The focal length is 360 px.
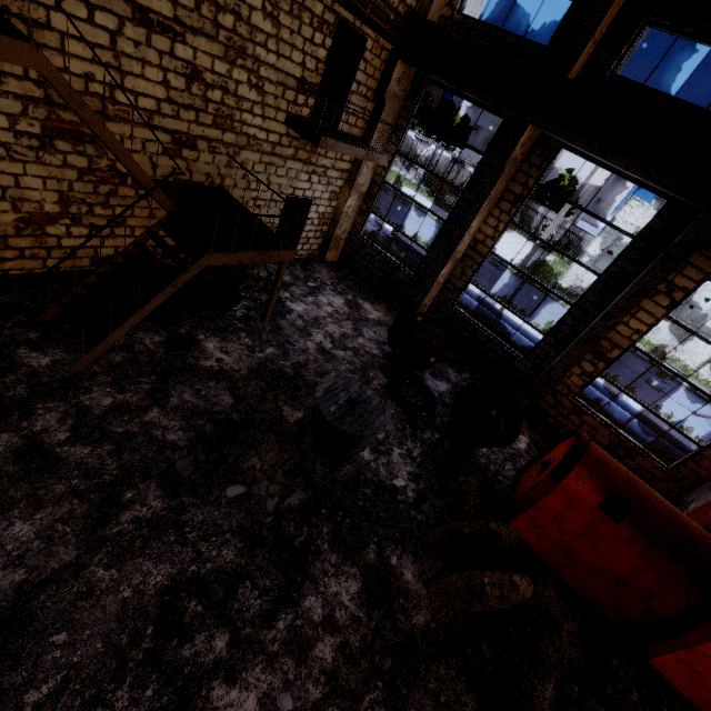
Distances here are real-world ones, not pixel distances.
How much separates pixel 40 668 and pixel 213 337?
5831mm

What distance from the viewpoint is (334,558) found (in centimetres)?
559

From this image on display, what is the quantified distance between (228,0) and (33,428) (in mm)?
8289

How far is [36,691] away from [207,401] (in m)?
4.06

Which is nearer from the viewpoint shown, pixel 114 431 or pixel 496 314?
pixel 114 431

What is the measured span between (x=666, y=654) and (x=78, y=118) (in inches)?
550

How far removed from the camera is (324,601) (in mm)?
5082

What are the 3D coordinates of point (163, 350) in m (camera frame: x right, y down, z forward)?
(-3.94, -0.10, 7.30)

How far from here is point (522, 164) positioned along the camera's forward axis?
379 inches

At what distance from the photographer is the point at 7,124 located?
5.80 metres

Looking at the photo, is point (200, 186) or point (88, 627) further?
point (200, 186)

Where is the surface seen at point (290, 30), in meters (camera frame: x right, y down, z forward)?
(-1.44, -7.19, 7.87)

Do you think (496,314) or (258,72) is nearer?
(258,72)

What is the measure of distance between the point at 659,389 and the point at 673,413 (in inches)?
80.9

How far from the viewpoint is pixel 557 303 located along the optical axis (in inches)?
1023

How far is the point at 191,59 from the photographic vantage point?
695 cm

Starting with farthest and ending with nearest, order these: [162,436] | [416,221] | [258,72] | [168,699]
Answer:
[416,221], [258,72], [162,436], [168,699]

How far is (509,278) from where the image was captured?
25.8 meters

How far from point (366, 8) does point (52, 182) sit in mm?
8141

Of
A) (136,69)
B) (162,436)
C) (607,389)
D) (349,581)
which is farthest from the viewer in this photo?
(607,389)

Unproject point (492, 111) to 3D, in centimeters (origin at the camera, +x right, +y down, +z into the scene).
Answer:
(377, -670, 977)

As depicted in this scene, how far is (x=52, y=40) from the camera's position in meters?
5.55

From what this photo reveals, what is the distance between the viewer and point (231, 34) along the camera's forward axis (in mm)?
7152
